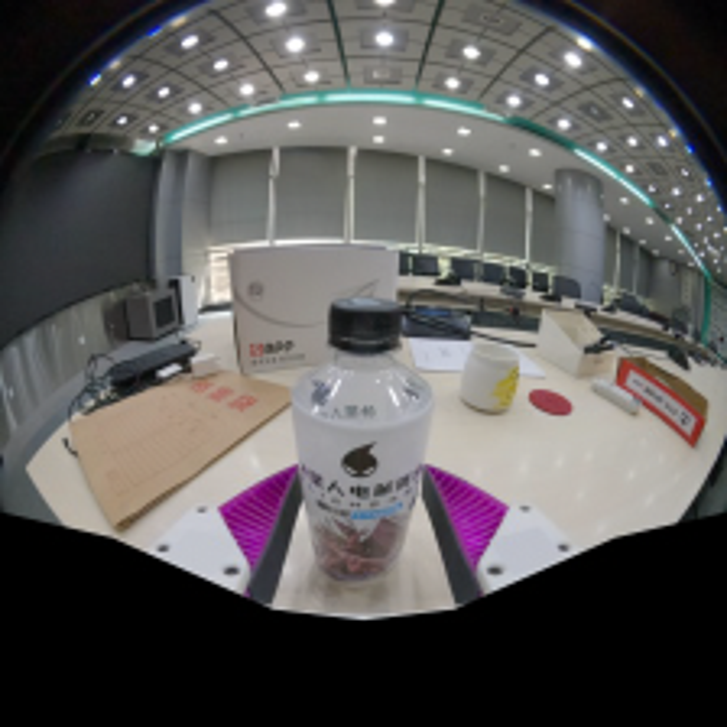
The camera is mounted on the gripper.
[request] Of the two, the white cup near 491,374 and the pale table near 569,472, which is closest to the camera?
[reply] the pale table
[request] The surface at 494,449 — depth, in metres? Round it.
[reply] 0.31 metres
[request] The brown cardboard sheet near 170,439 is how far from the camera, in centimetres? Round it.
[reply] 29 centimetres
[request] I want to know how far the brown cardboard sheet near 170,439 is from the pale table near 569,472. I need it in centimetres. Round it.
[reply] 50 centimetres
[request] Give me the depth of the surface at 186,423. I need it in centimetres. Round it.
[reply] 33 centimetres
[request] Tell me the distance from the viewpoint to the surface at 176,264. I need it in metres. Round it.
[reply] 3.51 metres
